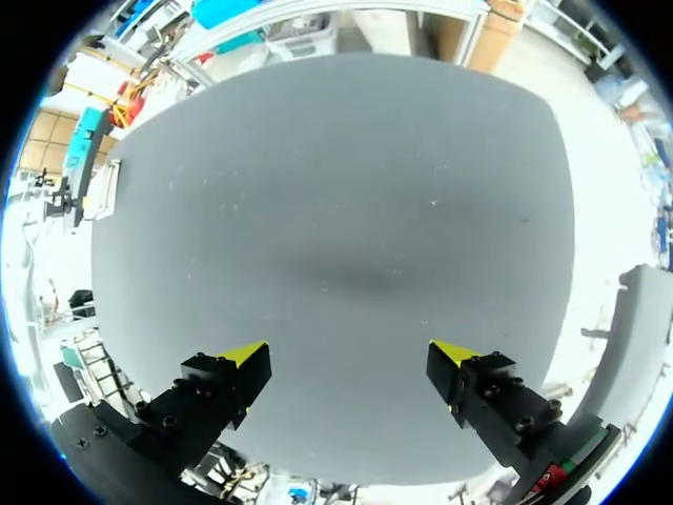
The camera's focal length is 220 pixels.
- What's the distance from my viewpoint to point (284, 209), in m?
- ~0.239 metres
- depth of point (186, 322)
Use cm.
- ~27.0 centimetres
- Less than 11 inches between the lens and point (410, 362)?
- Yes
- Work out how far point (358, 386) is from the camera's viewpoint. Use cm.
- ~23.5 centimetres
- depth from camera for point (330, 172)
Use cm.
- ~22.9 centimetres
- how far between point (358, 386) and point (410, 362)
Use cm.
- ~6.9 centimetres
